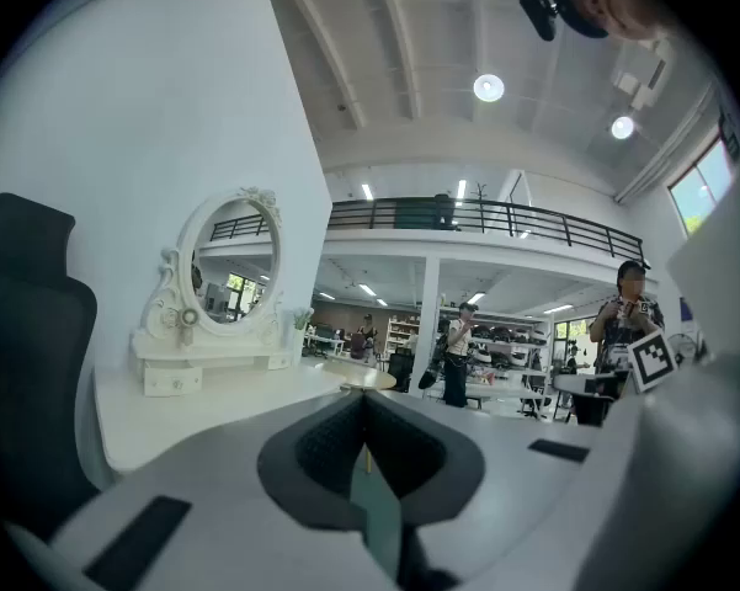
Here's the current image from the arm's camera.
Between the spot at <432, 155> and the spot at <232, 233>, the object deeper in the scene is the spot at <432, 155>.
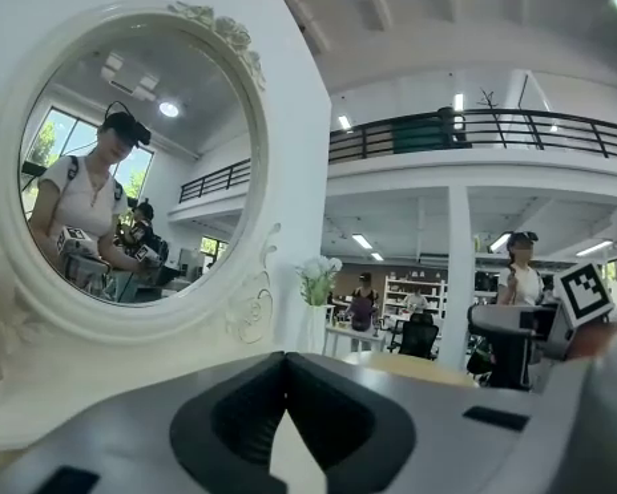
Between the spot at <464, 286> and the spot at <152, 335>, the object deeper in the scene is the spot at <464, 286>.
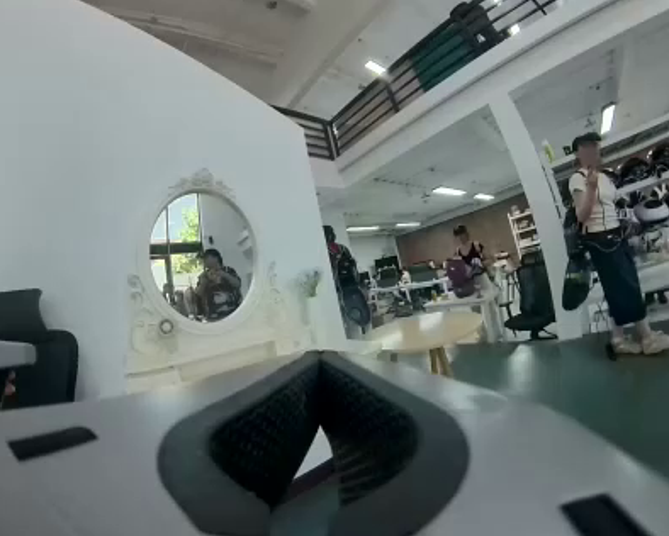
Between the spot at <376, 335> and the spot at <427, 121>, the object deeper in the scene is the spot at <427, 121>.
